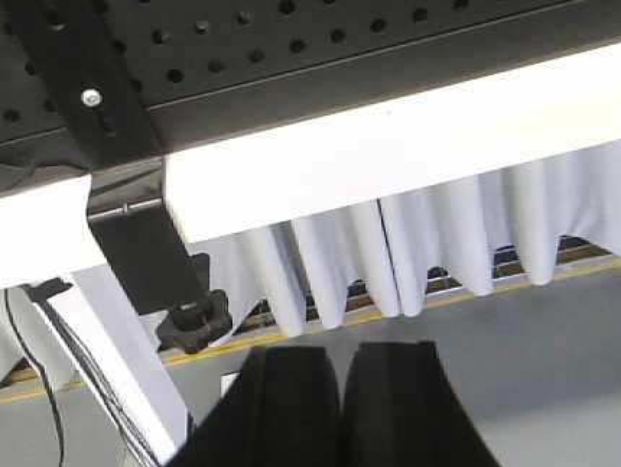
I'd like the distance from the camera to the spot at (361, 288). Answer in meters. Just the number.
1.37
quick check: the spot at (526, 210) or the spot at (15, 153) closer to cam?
spot at (15, 153)
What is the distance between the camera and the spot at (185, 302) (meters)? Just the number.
0.32
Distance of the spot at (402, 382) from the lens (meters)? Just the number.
0.10
